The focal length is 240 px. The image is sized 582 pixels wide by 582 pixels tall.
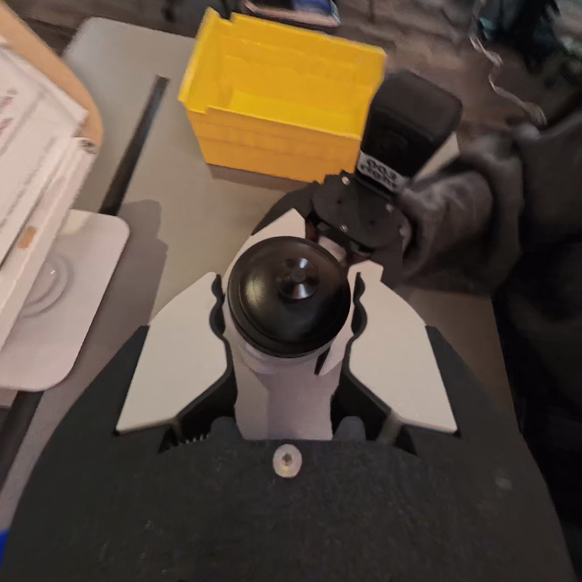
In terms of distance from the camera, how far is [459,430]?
0.190ft

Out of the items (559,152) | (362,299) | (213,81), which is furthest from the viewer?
(213,81)

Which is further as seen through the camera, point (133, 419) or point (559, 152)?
point (559, 152)

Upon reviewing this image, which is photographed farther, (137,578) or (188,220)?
(188,220)

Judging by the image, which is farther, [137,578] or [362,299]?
[362,299]

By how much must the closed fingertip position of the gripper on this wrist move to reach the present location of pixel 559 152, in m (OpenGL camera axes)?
(0.323, 0.156, -0.150)

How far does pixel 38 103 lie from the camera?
204 mm

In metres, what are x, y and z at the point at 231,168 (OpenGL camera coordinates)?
(-0.099, 0.202, -0.402)

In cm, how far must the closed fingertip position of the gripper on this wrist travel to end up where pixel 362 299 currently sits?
5.3

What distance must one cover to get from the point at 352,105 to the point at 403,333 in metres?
0.537

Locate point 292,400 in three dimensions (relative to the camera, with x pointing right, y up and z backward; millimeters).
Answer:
(1, -132, -295)

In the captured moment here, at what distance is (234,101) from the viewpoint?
455mm

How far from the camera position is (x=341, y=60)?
40.9 cm

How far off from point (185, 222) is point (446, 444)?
0.381 meters

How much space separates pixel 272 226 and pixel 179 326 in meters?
0.120

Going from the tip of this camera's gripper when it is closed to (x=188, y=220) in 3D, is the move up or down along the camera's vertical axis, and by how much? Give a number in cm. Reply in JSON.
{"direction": "up", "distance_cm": 9.3}

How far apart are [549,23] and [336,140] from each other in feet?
11.068

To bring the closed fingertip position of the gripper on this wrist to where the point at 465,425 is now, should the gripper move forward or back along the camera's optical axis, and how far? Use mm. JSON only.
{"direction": "back", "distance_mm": 84}

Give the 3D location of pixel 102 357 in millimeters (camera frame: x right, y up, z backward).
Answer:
(-217, -77, -282)

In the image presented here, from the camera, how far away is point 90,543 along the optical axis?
0.039 m

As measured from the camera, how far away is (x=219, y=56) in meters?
0.406

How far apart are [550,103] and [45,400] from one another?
3193 mm

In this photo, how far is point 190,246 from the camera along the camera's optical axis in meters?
0.345

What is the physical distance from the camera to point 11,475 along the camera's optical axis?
0.236m

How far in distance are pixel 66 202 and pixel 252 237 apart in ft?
0.526

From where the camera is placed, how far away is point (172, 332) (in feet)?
0.281

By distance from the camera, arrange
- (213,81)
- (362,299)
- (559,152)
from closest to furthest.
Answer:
(362,299) → (559,152) → (213,81)
